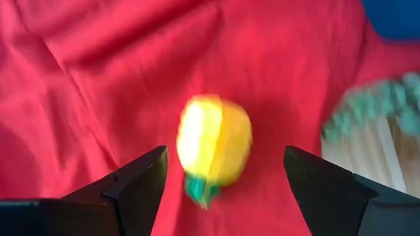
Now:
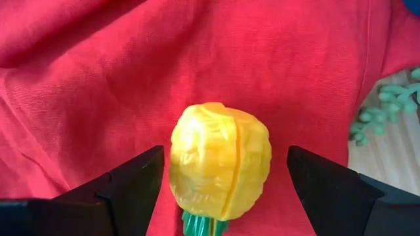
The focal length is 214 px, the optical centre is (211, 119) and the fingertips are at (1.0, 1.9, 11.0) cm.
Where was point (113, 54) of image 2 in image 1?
[149, 62]
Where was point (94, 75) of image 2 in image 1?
[135, 75]
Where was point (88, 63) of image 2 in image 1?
[132, 67]
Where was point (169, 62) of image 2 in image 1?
[187, 67]
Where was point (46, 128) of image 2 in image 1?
[101, 110]
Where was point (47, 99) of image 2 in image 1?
[104, 90]
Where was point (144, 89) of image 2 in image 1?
[167, 85]
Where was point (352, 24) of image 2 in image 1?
[327, 49]
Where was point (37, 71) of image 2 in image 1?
[99, 71]
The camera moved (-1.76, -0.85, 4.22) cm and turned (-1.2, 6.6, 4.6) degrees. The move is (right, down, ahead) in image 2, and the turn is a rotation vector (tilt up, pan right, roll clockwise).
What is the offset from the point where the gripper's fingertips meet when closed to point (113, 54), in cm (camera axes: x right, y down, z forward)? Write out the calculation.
Match in image 1: (149, 62)
Lens distortion: small
With the camera's turn undone = (149, 62) rotated by (1.2, -6.6, -4.6) degrees = (116, 61)
Parallax in y = 61 - 54 = 7 px, too small to triangulate
Depth by eye ~ 10.8 cm
Right of the camera = (x - centre x) * depth / focal length = (113 - 211) * 10.8 / 214 = -4.9 cm
Down from the camera = (y - centre y) * depth / focal length = (54 - 119) * 10.8 / 214 = -3.3 cm
From the fingertips = (right, down, depth) - fingertips = (-4.9, -3.3, 10.8) - (1.0, 1.9, 11.0) = (-5.9, -5.2, -0.2) cm
Between the fingers? no
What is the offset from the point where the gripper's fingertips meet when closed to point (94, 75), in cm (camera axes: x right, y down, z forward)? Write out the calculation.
Match in image 1: (135, 75)
Lens distortion: small
With the camera's turn undone = (135, 75) rotated by (1.2, -6.6, -4.6) degrees = (102, 76)
Parallax in x = 102 - 94 = 8 px, too small to triangulate
Depth by eye ~ 10.6 cm
Right of the camera = (x - centre x) * depth / focal length = (94 - 211) * 10.6 / 214 = -5.8 cm
Down from the camera = (y - centre y) * depth / focal length = (75 - 119) * 10.6 / 214 = -2.2 cm
From the fingertips = (right, down, depth) - fingertips = (-5.8, -2.2, 10.6) - (1.0, 1.9, 11.0) = (-6.8, -4.1, -0.4) cm
Between the fingers? no
